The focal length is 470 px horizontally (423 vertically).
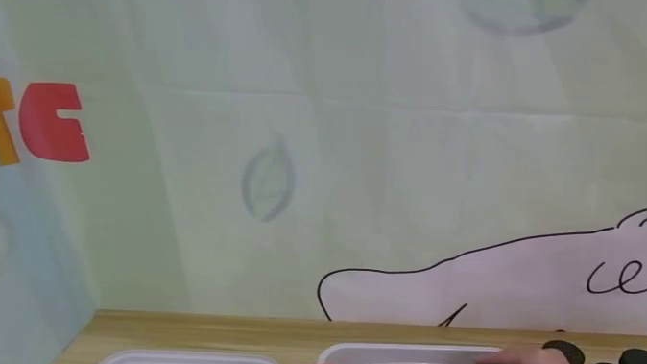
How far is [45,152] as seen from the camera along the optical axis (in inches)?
21.95

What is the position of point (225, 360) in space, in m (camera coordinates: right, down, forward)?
(-0.122, 0.242, 0.556)

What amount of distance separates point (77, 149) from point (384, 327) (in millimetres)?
457

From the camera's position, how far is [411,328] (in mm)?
624

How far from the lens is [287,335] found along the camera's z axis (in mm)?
612

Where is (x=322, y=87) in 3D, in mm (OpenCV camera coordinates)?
(0, -109, 519)

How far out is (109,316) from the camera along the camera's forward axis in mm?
663

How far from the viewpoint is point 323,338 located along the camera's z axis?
2.010 feet

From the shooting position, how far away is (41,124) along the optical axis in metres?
0.55

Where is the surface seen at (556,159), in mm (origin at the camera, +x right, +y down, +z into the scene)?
(264, -28, 527)

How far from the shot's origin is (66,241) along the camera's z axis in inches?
23.28

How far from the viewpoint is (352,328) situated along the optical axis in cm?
63.4

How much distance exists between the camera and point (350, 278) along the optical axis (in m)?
0.62
